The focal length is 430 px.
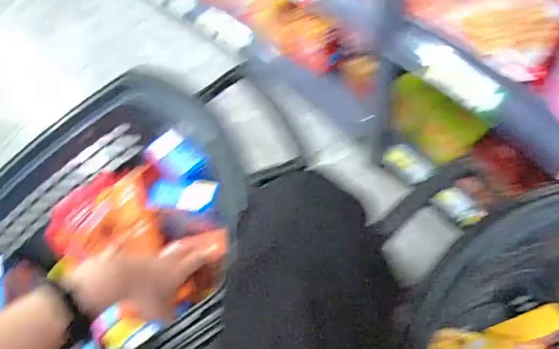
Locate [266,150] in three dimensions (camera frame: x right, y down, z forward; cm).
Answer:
(-1.5, -2.6, 47.0)

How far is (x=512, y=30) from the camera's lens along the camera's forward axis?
1.446ft

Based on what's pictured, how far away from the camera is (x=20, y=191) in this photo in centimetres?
55.6

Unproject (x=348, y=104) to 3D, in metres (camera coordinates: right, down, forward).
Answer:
(0.139, -0.151, 0.894)

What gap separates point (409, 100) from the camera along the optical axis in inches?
27.59

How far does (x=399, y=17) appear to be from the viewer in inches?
22.12

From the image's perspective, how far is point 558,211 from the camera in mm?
380

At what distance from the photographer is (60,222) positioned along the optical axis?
591 mm

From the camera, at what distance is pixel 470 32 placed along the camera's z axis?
48.8 cm

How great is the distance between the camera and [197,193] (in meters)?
0.521

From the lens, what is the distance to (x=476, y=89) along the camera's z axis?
495mm
